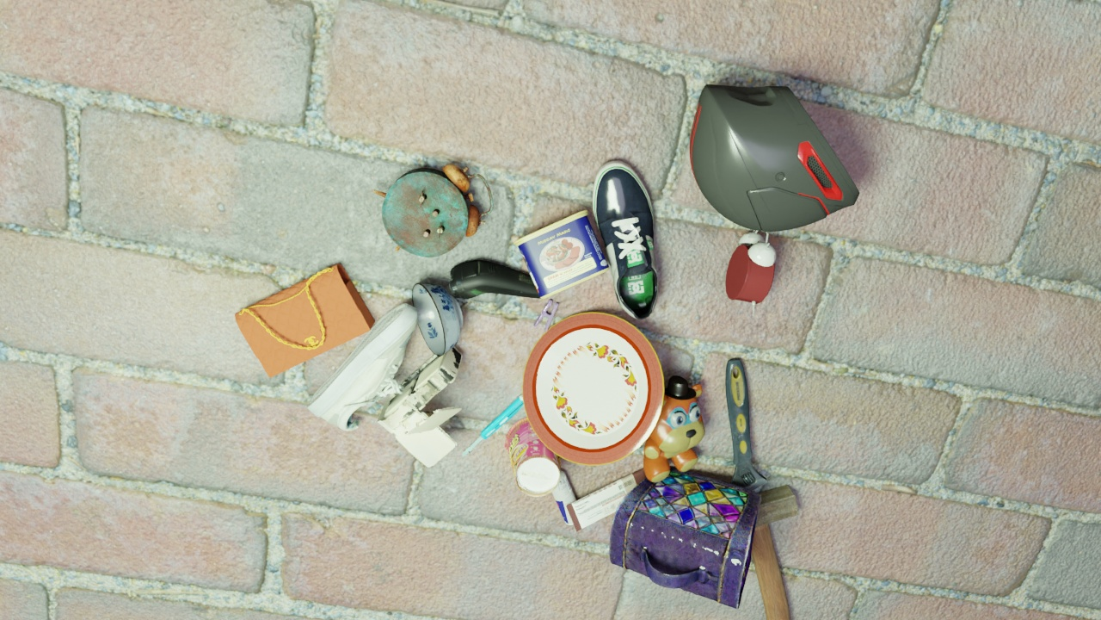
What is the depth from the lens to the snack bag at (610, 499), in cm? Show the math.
Edges: (569, 515), (645, 476)
Physical span across the line of sight ≈ 14.3 cm
Span in the image = √((645 − 569)² + (515 − 476)²) = 85 px
Focal length ≈ 790 px
Depth = focal length × physical span / span in the image = 790 × 14.3 / 85 = 132.9 cm
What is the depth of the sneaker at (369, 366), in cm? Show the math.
Edges: (414, 307), (318, 417)
Physical span across the line of sight ≈ 22.0 cm
Span in the image = √((414 − 318)² + (417 − 307)²) = 146 px
Depth = focal length × physical span / span in the image = 790 × 22.0 / 146 = 119.0 cm
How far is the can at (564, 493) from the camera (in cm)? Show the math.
Edges: (560, 469), (571, 524)
Physical span across the line of sight ≈ 9.3 cm
Span in the image = √((571 − 560)² + (524 − 469)²) = 56 px
Depth = focal length × physical span / span in the image = 790 × 9.3 / 56 = 131.2 cm
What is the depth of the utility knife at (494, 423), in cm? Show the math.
Edges: (463, 455), (522, 399)
Physical span across the line of sight ≈ 13.2 cm
Span in the image = √((522 − 463)² + (455 − 399)²) = 81 px
Depth = focal length × physical span / span in the image = 790 × 13.2 / 81 = 128.7 cm
